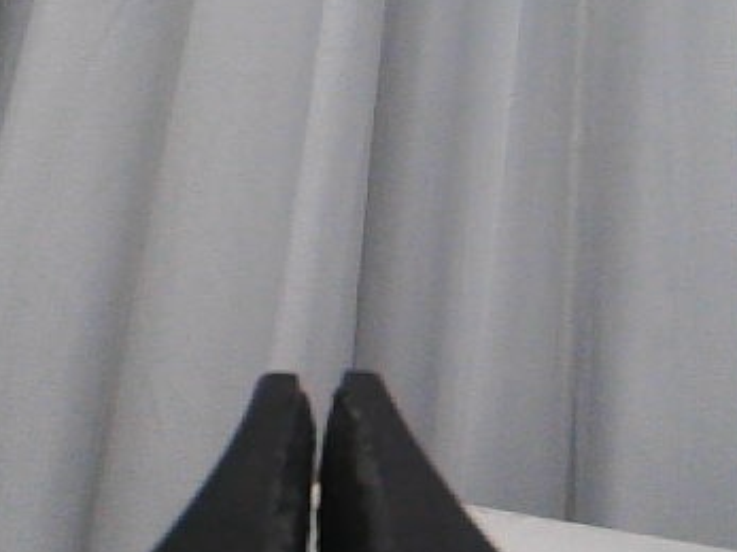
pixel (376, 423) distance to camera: 10.0 centimeters
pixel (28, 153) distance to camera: 63.3 centimeters
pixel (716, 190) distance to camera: 71.3 centimeters
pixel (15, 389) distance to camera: 61.3 centimeters
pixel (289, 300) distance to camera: 66.0 centimeters
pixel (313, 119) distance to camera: 68.0 centimeters
